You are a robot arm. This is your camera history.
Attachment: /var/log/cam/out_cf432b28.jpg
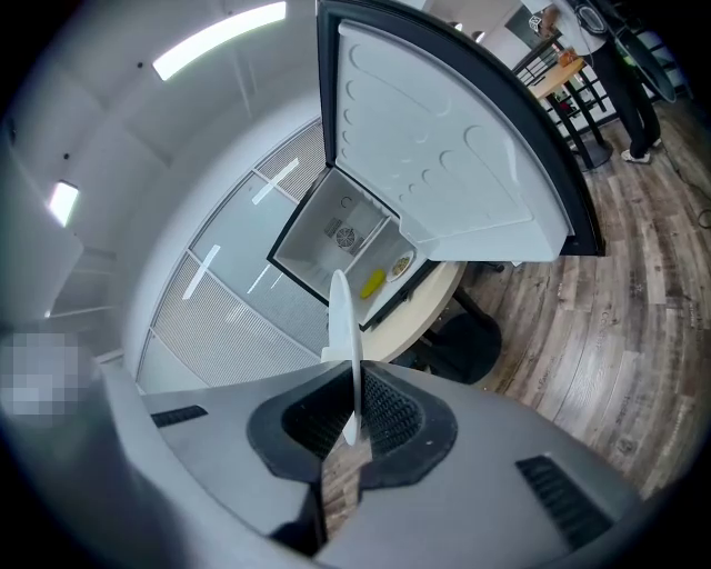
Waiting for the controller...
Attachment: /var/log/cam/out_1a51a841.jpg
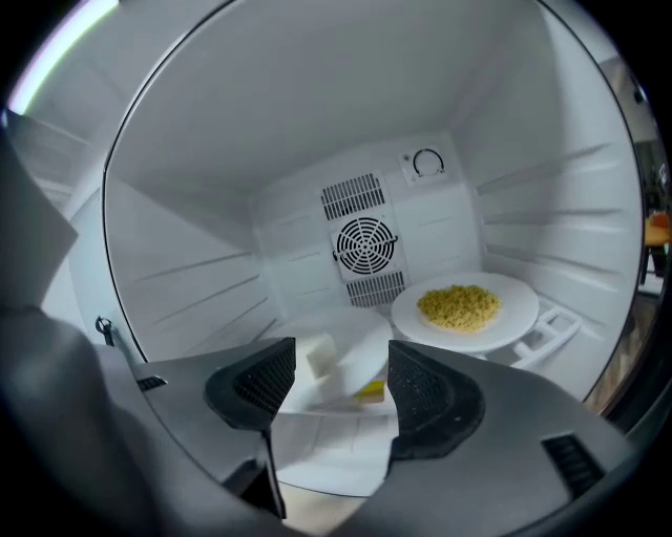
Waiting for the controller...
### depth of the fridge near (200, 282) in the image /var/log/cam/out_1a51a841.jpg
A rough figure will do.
Approximately 15 centimetres.

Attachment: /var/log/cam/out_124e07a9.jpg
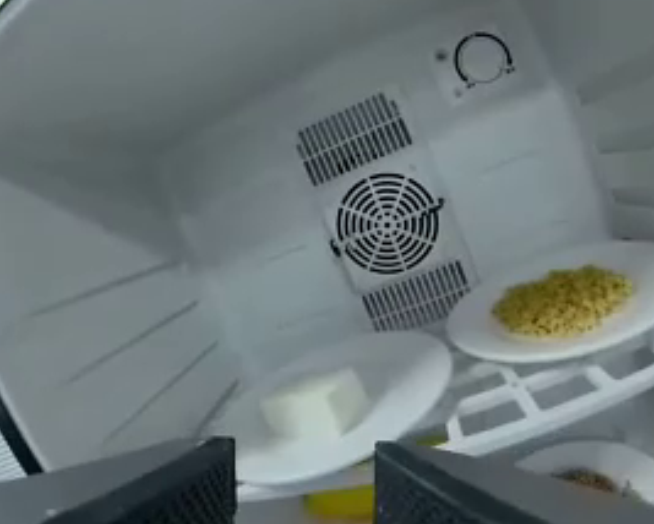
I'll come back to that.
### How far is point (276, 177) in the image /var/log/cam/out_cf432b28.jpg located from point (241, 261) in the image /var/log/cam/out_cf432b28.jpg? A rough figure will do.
Approximately 99 centimetres.

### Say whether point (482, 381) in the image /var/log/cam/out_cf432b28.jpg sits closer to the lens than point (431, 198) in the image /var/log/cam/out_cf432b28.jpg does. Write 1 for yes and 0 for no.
0

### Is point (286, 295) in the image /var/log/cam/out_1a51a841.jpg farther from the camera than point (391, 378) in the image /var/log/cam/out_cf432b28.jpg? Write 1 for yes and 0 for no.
1

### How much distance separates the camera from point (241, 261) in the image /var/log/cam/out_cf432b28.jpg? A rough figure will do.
Approximately 150 centimetres.

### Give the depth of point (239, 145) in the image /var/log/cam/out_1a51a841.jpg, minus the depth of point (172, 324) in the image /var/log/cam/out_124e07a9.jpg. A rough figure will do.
-15 centimetres.

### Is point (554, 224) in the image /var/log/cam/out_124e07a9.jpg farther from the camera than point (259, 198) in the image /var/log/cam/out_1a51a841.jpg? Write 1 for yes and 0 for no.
1

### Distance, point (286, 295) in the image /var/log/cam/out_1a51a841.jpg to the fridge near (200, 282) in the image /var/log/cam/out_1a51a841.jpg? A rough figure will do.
Approximately 14 centimetres.

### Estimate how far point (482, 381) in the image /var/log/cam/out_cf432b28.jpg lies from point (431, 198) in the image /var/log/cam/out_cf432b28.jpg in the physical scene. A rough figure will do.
Approximately 100 centimetres.

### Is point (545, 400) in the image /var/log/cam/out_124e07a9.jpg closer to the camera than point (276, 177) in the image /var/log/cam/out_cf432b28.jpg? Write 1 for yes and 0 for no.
1

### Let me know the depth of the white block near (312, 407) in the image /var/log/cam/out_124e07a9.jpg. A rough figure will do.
Approximately 18 centimetres.

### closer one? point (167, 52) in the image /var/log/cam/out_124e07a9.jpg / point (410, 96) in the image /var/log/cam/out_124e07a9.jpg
Point (167, 52) in the image /var/log/cam/out_124e07a9.jpg.

